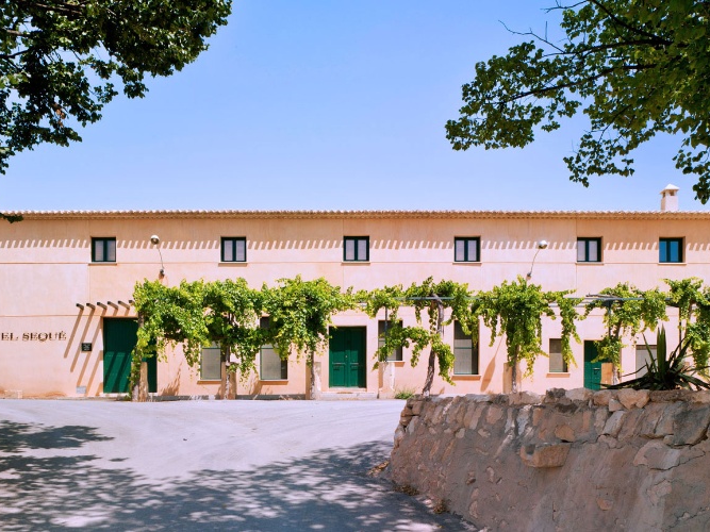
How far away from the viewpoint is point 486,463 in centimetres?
679

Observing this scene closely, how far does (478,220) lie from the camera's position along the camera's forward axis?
25308 mm

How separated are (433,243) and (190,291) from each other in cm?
827

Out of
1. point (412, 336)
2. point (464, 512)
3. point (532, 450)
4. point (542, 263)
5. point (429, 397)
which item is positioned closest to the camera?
point (532, 450)

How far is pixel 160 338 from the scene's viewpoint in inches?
868

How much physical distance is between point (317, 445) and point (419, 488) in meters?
4.06

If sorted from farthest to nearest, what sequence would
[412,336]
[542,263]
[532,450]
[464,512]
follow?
1. [542,263]
2. [412,336]
3. [464,512]
4. [532,450]

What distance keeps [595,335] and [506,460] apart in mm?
19694

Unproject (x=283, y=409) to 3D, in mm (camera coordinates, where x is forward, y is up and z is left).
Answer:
(17712, -3403, 1699)

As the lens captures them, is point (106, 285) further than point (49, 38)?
Yes

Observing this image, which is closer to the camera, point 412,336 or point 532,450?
point 532,450

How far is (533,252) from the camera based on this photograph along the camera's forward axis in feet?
82.9

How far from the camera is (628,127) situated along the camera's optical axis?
874 cm

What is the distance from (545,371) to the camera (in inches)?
974

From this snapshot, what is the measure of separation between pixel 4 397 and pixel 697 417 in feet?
76.5

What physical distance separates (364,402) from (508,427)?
1326cm

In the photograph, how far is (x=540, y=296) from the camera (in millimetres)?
21505

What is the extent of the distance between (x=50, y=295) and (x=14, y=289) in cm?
121

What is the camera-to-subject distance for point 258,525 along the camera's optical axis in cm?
697

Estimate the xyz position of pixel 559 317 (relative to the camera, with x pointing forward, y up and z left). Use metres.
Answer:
(24.83, -1.70, -6.69)

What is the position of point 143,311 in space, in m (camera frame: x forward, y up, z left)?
(22.06, -1.35, 6.32)

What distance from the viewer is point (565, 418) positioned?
19.0ft
